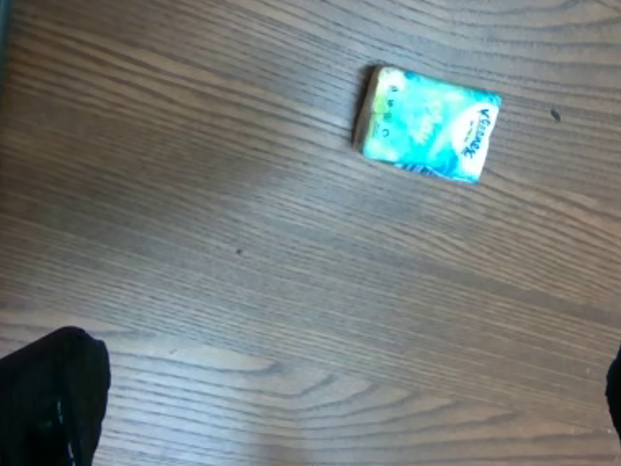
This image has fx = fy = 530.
> What's the range from the camera to the green-and-teal packet @ (425, 116)? Tell me briefly.
Approximately 29.8cm.
> Does the green-and-teal packet @ (425, 116) fit in 10cm of space side to side? Return a boolean.
True
> how big is the green-and-teal packet @ (425, 116) lengthwise
Tell me briefly.
7.5cm, roughly.
